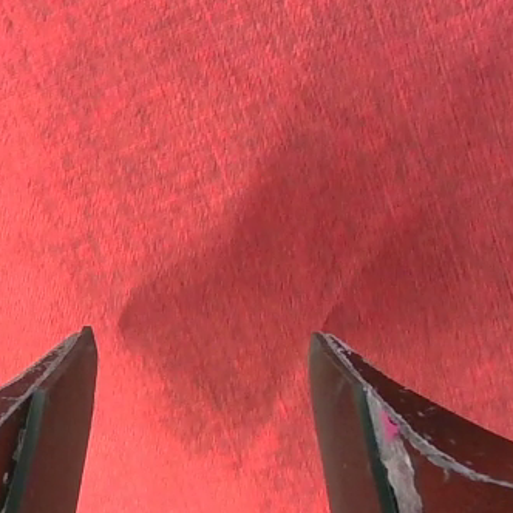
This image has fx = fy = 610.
**What is the fingertip distance to the cloth at 206,127?**
5cm.

